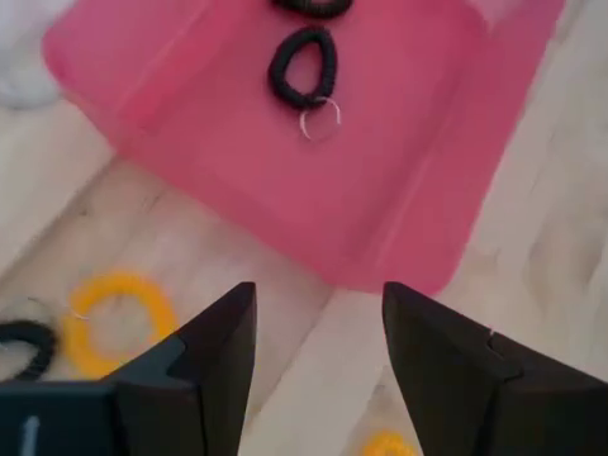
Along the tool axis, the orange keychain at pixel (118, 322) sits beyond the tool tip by 0.08 metres.
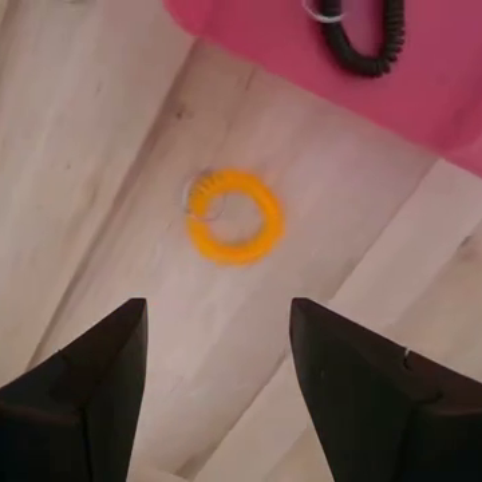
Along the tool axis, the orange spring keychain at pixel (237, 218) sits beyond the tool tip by 0.13 metres.
